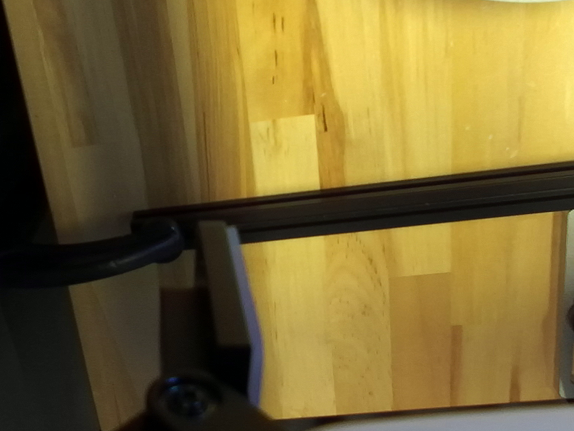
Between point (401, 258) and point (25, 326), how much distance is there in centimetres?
30.2

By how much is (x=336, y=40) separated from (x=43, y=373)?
36.3 cm

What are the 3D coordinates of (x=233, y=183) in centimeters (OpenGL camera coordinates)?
(-3.0, 1.8, -43.1)

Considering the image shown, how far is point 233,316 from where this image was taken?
0.11 m

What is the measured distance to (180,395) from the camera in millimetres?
100

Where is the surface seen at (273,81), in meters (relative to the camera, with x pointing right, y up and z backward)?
(-0.008, 0.070, -0.412)

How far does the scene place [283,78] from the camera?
41.2 cm

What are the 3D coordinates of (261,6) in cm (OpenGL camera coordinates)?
(-1.4, 10.4, -39.7)

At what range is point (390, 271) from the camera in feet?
1.50

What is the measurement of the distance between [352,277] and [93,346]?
163 millimetres

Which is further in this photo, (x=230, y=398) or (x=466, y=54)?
(x=466, y=54)

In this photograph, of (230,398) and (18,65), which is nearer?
(230,398)

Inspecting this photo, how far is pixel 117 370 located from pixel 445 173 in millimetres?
227

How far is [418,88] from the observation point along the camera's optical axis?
42.1 centimetres

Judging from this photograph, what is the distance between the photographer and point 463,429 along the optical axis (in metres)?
0.08

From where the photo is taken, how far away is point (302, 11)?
0.40 metres

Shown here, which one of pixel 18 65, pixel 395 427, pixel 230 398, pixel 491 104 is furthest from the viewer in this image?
pixel 491 104

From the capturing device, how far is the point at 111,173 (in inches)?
16.61

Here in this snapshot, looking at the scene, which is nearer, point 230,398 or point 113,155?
point 230,398

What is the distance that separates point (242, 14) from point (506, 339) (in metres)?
0.24

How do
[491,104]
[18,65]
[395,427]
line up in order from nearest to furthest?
[395,427]
[18,65]
[491,104]

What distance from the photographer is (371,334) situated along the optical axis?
18.62 inches
